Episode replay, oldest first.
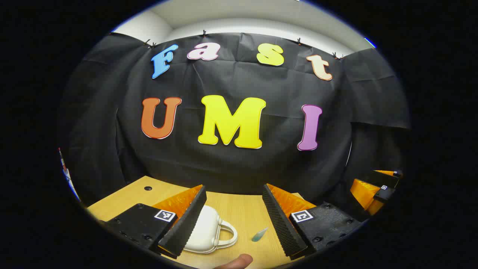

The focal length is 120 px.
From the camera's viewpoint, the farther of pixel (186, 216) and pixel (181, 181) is pixel (181, 181).
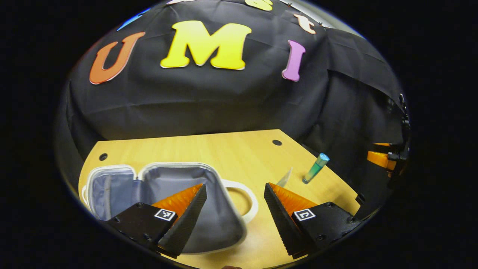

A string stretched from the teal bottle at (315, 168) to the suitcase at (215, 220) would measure 35.5 centimetres.
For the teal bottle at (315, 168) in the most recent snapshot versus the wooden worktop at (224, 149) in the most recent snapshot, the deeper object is the wooden worktop.
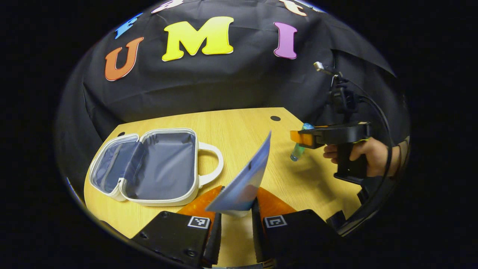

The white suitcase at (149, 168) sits 29.3 centimetres from the camera.
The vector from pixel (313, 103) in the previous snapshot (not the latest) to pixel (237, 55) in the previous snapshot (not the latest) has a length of 56.9 centimetres.
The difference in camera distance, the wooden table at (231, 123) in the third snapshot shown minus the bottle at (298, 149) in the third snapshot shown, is 21.6 centimetres.
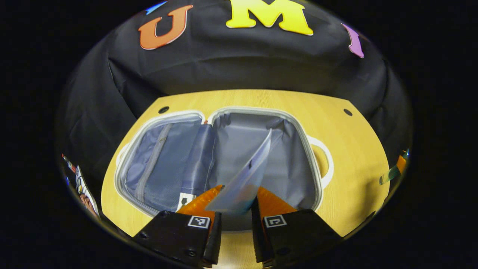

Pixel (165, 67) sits 40.3 centimetres from the camera.
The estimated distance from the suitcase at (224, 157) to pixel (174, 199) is 15.6 centimetres.
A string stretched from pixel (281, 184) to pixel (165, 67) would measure 68.8 centimetres.
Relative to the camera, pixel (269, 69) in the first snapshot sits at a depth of 61.9 centimetres.
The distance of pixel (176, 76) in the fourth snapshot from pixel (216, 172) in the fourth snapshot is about 53.2 centimetres.
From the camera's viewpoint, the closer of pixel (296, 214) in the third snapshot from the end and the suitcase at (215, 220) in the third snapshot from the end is pixel (296, 214) in the third snapshot from the end.
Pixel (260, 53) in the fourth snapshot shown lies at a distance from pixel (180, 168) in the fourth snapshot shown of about 51.7 centimetres.
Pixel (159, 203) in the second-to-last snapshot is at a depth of 18.7 centimetres.
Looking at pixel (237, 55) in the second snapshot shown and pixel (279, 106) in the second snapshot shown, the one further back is pixel (279, 106) in the second snapshot shown.
